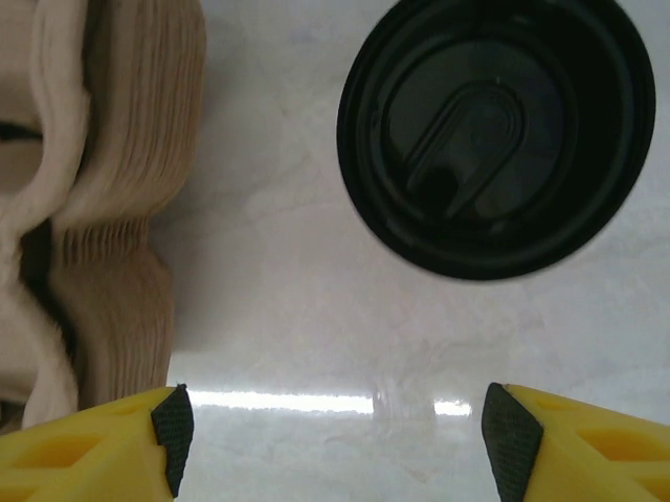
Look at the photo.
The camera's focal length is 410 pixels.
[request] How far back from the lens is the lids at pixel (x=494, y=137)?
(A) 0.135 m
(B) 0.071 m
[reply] A
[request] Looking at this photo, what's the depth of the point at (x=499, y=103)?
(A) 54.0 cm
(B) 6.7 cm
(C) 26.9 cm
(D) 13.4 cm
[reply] D
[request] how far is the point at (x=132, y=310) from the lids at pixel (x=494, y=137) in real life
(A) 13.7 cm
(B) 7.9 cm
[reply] A
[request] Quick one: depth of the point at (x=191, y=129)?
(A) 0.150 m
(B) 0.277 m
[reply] A
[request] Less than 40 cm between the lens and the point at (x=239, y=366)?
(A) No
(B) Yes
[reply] B
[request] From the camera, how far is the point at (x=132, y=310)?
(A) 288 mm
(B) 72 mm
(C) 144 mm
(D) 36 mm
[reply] C
